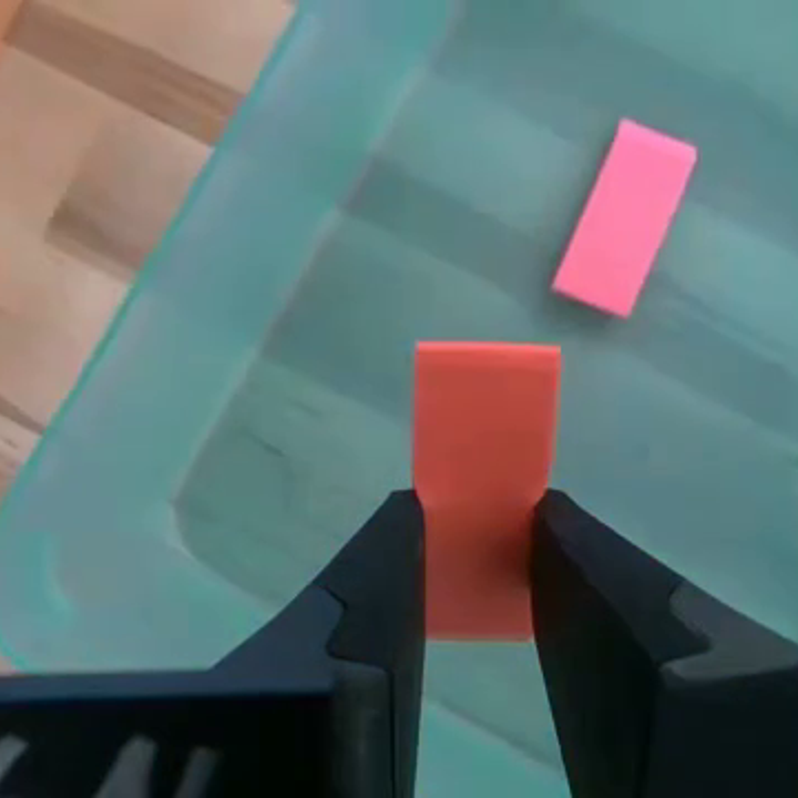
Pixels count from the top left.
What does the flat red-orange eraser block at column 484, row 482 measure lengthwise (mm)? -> 43 mm
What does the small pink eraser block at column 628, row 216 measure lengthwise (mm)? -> 49 mm
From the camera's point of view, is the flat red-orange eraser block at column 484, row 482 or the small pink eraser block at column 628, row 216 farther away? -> the small pink eraser block
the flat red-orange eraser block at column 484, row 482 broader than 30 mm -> nope
